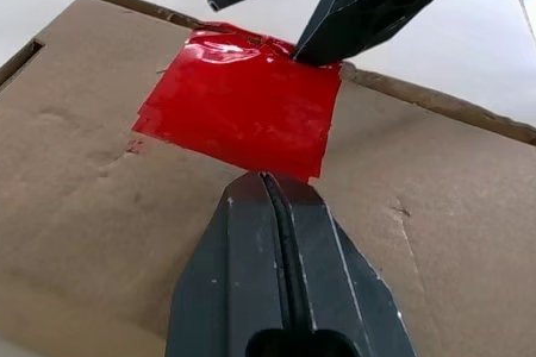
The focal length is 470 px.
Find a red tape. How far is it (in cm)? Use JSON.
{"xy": [234, 99], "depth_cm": 12.6}
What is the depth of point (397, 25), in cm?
14.4
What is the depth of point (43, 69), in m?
0.125
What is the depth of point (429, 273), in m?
0.099
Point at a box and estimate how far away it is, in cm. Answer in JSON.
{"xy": [48, 223], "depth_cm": 9.4}
